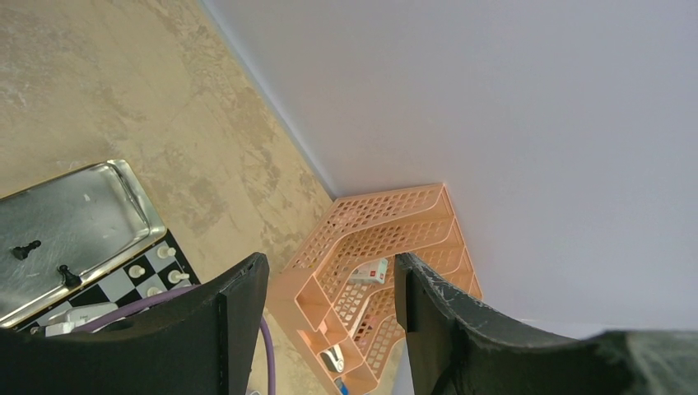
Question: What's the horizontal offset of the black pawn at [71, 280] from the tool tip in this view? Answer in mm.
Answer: left 323

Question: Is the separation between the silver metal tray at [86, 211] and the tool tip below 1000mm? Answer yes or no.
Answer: yes

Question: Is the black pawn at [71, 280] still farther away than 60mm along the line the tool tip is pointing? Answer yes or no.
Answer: yes

